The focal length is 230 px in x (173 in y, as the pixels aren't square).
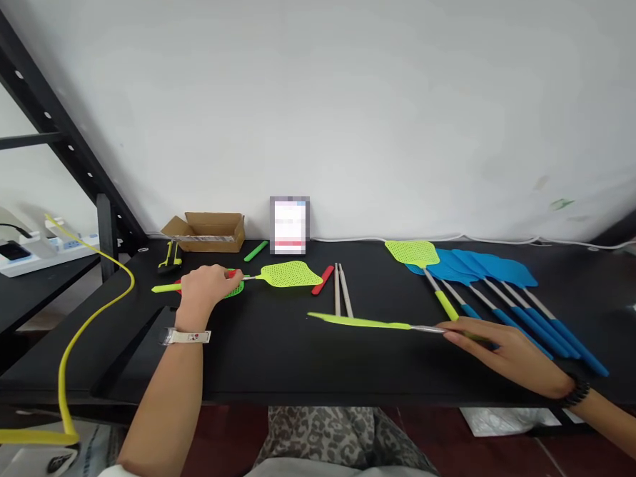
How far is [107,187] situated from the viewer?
41.2cm

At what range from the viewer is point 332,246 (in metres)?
0.55

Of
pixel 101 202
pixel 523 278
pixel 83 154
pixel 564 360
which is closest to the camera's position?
pixel 564 360

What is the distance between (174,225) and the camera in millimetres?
485

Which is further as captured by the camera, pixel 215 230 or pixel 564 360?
pixel 215 230

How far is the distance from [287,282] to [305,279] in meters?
0.03

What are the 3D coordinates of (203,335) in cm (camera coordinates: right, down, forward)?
(-14.2, 15.9, 26.0)

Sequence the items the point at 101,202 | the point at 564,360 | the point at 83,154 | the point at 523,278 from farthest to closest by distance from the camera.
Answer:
the point at 523,278 > the point at 101,202 > the point at 83,154 > the point at 564,360

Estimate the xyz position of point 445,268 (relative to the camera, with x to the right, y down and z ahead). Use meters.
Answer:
(0.253, 0.083, 0.489)

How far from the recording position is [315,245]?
1.820ft

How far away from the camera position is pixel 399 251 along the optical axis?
0.54 m

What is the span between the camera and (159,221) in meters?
0.52

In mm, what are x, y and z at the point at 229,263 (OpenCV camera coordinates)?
(-190, 71, 463)

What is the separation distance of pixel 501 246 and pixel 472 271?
0.25 metres

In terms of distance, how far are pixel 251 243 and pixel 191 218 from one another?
158 mm

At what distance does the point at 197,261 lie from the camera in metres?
0.46

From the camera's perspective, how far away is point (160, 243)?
51.8 centimetres

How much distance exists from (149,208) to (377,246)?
21.57 inches

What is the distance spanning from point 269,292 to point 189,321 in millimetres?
151

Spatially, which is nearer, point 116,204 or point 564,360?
point 564,360

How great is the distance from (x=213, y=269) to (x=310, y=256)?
0.23 m

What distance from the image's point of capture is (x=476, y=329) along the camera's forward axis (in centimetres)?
28.5

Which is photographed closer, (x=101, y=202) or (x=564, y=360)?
(x=564, y=360)
